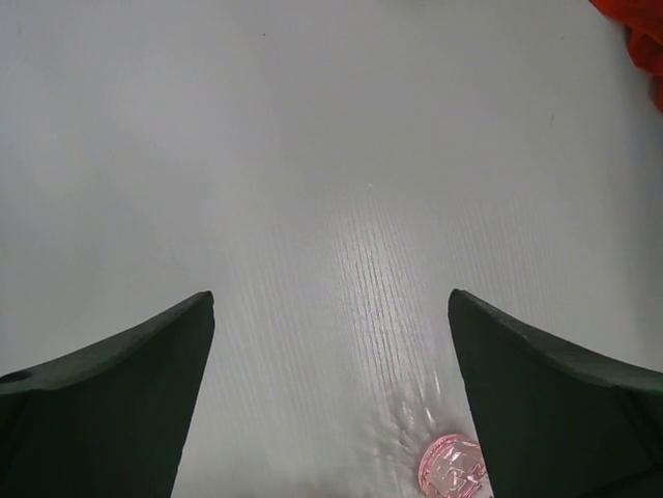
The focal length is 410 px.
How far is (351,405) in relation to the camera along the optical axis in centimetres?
30.5

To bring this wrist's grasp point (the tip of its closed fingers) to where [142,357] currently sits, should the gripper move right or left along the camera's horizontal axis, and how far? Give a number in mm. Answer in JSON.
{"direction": "left", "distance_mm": 44}

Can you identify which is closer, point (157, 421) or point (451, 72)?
point (157, 421)

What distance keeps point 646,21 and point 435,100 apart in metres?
0.23

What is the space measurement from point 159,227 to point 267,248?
0.237ft

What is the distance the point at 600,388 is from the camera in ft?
0.21

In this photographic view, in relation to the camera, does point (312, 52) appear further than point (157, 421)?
Yes

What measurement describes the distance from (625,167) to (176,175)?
404 mm

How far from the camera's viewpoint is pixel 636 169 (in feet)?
1.28

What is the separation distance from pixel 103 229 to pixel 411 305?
8.81 inches

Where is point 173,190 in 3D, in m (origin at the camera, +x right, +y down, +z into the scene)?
(-0.106, -0.041, 0.265)

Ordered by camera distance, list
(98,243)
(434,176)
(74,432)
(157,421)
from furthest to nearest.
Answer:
(434,176) → (98,243) → (157,421) → (74,432)

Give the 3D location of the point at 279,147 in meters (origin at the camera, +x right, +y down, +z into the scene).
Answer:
(-0.040, -0.074, 0.286)

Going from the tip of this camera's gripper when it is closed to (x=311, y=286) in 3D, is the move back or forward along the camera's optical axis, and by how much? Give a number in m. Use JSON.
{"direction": "forward", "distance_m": 0.145}

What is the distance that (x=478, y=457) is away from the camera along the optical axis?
33.3cm

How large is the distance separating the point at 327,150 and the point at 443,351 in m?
0.18

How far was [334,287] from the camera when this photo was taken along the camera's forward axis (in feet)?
0.98

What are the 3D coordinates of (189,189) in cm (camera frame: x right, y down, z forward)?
(-9.7, -4.2, 26.8)

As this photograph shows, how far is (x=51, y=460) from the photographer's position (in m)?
0.07

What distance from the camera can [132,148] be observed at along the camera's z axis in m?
0.26

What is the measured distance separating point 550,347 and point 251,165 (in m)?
0.23

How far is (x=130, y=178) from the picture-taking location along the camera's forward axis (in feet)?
0.84

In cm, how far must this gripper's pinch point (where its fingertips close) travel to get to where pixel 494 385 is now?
6.4

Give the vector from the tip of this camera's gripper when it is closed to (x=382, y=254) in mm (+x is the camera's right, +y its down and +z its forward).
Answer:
(38, -16, 162)

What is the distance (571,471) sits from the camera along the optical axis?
74 millimetres

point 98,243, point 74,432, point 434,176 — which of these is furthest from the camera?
point 434,176

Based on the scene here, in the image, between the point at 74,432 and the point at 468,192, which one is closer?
the point at 74,432
